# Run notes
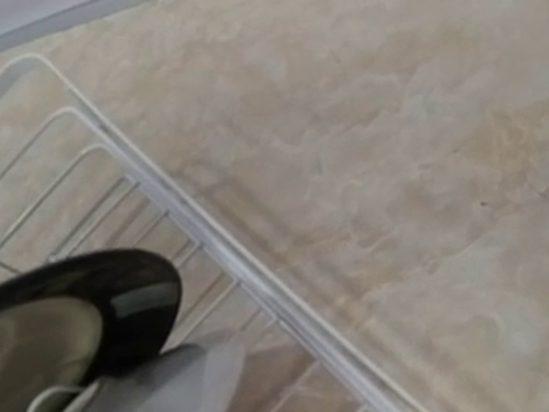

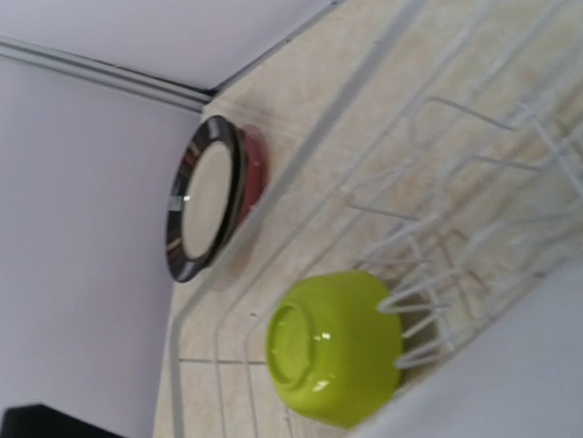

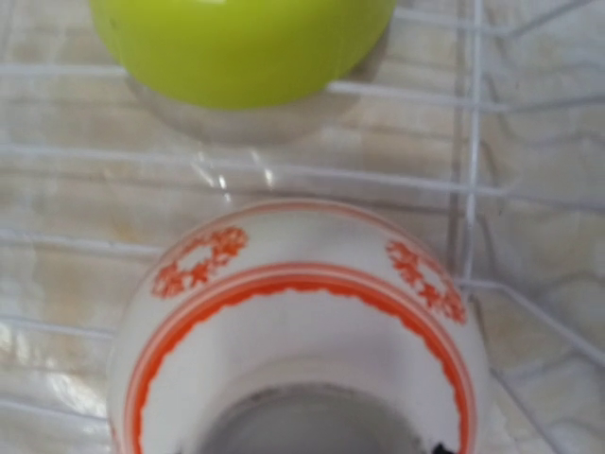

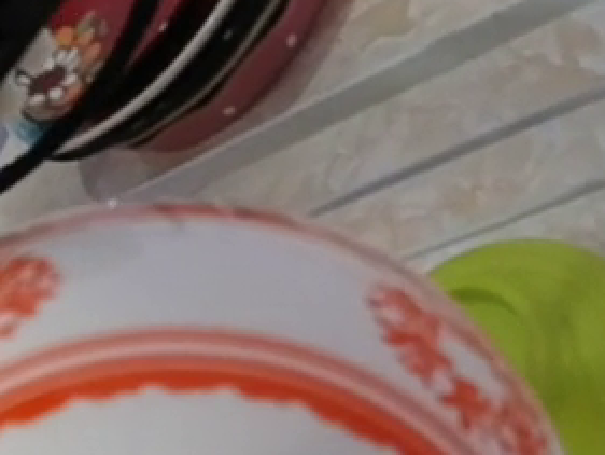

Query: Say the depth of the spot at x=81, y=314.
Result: 0.105 metres
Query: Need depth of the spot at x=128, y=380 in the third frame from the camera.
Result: 0.104 metres
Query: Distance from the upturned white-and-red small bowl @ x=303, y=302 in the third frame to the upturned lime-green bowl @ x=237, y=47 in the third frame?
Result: 0.070 metres
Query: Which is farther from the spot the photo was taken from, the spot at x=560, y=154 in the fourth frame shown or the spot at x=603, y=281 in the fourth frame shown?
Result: The spot at x=560, y=154 in the fourth frame shown
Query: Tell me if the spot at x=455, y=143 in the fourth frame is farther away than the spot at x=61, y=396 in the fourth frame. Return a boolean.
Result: True
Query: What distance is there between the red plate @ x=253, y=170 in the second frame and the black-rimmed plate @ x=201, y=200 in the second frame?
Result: 0.137 metres
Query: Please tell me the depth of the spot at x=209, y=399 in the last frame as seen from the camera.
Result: 0.099 metres
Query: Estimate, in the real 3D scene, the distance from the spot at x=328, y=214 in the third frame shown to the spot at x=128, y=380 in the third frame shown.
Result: 0.062 metres
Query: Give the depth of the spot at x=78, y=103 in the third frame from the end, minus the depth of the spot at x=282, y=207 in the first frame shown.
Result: 0.399 metres
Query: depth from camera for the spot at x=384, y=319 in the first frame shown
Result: 0.360 metres
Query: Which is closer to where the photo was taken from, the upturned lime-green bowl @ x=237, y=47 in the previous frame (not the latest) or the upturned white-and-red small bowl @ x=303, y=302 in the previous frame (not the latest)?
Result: The upturned white-and-red small bowl
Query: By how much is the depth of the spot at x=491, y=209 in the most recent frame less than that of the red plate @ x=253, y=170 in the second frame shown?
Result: 0.201 metres
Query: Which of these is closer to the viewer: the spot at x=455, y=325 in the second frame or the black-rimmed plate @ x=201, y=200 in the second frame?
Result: The spot at x=455, y=325 in the second frame
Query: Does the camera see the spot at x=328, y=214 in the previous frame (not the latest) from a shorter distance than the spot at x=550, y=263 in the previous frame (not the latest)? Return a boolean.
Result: True
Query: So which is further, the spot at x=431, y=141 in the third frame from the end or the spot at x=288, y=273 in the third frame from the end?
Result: The spot at x=288, y=273 in the third frame from the end
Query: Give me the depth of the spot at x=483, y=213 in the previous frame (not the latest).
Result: 0.184 metres
